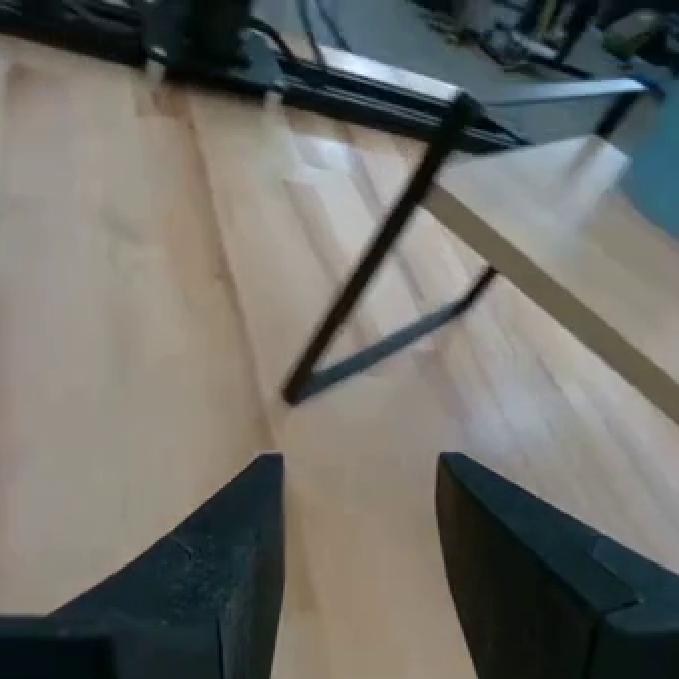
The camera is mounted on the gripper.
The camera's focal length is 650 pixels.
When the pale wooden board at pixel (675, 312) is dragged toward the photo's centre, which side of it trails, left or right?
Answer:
right
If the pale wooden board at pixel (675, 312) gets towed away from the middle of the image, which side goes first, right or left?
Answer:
right
